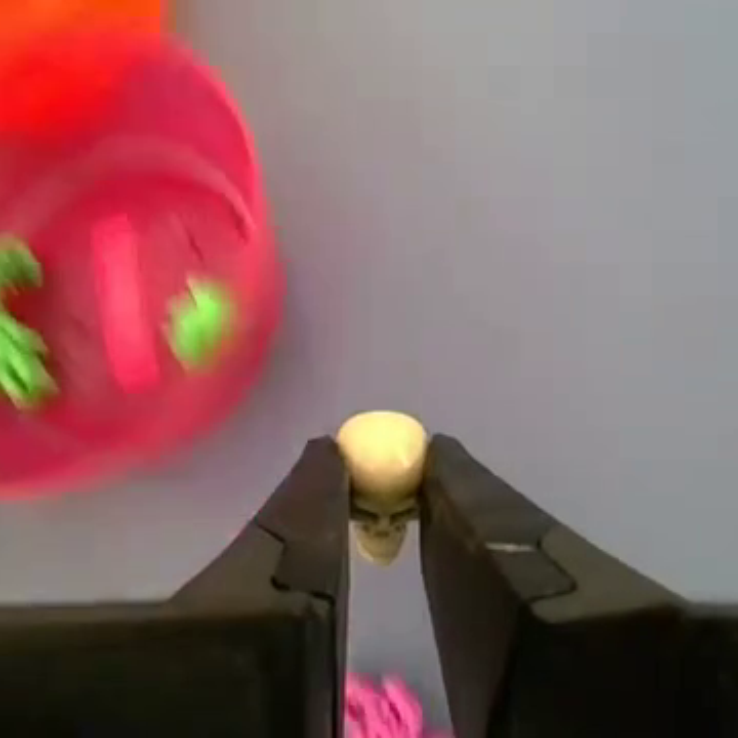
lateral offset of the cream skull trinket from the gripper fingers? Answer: Left 0.1 centimetres.
